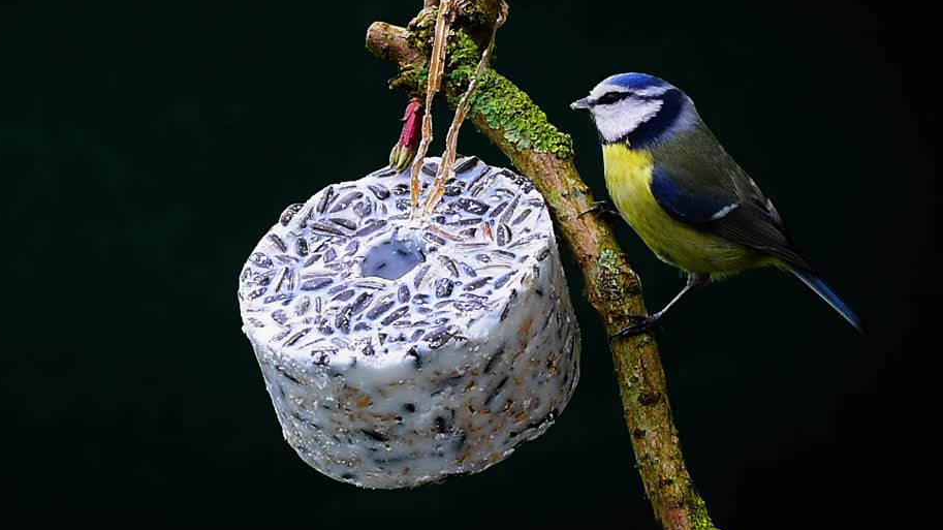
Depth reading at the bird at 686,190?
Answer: 0.514 m.
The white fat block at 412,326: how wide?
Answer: 0.084 m.
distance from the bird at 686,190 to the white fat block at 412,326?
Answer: 0.125 m.
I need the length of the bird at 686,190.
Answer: 0.112 m.
